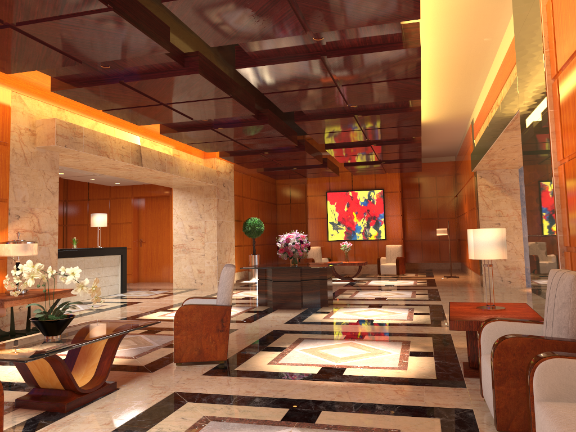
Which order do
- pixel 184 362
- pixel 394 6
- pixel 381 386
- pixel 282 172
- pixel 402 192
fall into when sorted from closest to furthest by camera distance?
pixel 381 386 → pixel 394 6 → pixel 184 362 → pixel 282 172 → pixel 402 192

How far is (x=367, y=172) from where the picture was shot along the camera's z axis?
15739mm

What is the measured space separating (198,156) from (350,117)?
587 cm

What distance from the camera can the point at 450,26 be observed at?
23.2 ft

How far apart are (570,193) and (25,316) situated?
23.6ft

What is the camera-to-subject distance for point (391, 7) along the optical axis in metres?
4.49

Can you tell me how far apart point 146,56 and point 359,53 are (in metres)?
2.45

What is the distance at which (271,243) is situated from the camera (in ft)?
63.7

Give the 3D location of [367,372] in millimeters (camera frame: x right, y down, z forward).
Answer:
(722, 1598, 4524)

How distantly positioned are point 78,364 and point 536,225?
189 inches

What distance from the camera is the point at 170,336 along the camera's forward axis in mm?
6519

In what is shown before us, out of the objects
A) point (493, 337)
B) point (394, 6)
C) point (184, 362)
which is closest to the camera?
point (493, 337)

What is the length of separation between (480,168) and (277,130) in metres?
5.06

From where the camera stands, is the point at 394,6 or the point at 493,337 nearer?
the point at 493,337

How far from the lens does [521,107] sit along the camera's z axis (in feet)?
19.5

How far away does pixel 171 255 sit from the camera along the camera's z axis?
15.1 meters

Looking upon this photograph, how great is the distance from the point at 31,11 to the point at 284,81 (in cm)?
309

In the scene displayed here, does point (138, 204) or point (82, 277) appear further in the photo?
point (138, 204)

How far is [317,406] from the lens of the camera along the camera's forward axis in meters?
3.63

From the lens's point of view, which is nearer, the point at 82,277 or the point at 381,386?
the point at 381,386

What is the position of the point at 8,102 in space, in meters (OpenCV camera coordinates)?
(-4.00, -1.34, 7.13)

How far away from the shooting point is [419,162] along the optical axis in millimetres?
13882

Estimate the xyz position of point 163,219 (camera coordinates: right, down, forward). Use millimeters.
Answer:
(-3901, 724, 15678)
